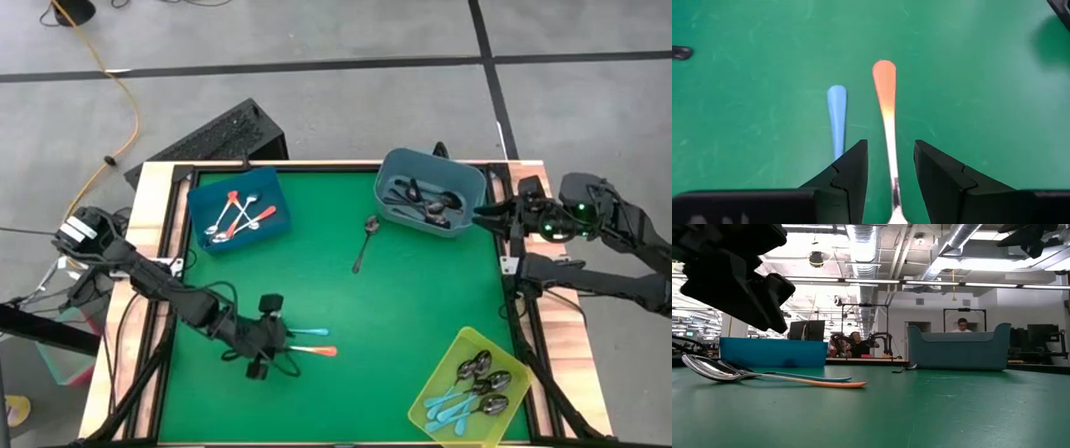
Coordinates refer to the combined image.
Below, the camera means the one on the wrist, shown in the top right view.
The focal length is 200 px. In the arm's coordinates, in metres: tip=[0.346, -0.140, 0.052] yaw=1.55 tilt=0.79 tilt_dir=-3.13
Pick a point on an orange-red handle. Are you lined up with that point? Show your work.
Orange-red handle: at (884, 81)
Going straight down, the gripper lands at: (888, 168)
Offset right in the image ≈ -0.001 m
Offset up in the image ≈ 0.081 m
Image right, in the arm's axes = (cos(yaw), sin(yaw)) = (cos(1.55), sin(1.55)) = (0.021, 1.000)
Image up, in the arm's axes = (-sin(yaw), cos(yaw)) = (-1.000, 0.021)
Move = offset right × image right + offset up × image up = -0.001 × (0.021, 1.000) + 0.081 × (-1.000, 0.021) = (-0.081, 0.001) m
New position = tip + move = (0.346, -0.140) + (-0.081, 0.001) = (0.265, -0.139) m
Distance to move = √((-0.081)² + 0.001²) = 0.081 m
Lined up (within 0.02 m)? 0.081 ≥ 0.02, so no
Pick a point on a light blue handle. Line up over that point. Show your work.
Light blue handle: at (837, 102)
Going straight down, the gripper lands at: (888, 168)
Offset right in the image ≈ -0.043 m
Offset up in the image ≈ 0.058 m
Image right, in the arm's axes = (cos(yaw), sin(yaw)) = (cos(1.55), sin(1.55)) = (0.021, 1.000)
Image up, in the arm's axes = (-sin(yaw), cos(yaw)) = (-1.000, 0.021)
Move = offset right × image right + offset up × image up = -0.043 × (0.021, 1.000) + 0.058 × (-1.000, 0.021) = (-0.059, -0.042) m
New position = tip + move = (0.346, -0.140) + (-0.059, -0.042) = (0.287, -0.182) m
Distance to move = √((-0.059)² + (-0.042)²) = 0.072 m
Already lined up (within 0.02 m)? 0.072 ≥ 0.02, so no
